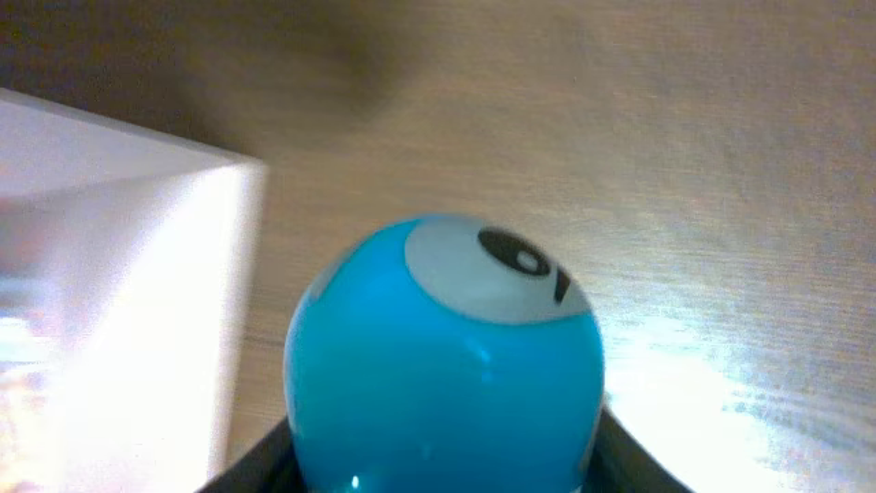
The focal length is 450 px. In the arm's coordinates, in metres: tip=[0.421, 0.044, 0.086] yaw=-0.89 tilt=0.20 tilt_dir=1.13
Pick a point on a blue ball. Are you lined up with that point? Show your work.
Blue ball: at (445, 363)
Going straight down, the gripper lands at: (455, 273)
Offset right in the image ≈ 0.005 m, ignoring height (the point only appears left of the landing spot because of the viewpoint)
Offset up in the image ≈ 0.025 m, ignoring height (the point only appears below the landing spot because of the viewpoint)
Image right, in the arm's axes = (cos(yaw), sin(yaw)) = (cos(-0.89), sin(-0.89)) = (0.629, -0.777)
Image up, in the arm's axes = (-sin(yaw), cos(yaw)) = (0.777, 0.629)
Move = offset right * image right + offset up * image up = 0.005 * (0.629, -0.777) + 0.025 * (0.777, 0.629) = (0.023, 0.012) m
Goal = tip + move = (0.421, 0.044) + (0.023, 0.012) = (0.444, 0.056) m
Length of the move = sqrt(0.023^2 + 0.012^2) = 0.026 m
Lined up (within 0.02 m)? 0.026 >= 0.02, so no
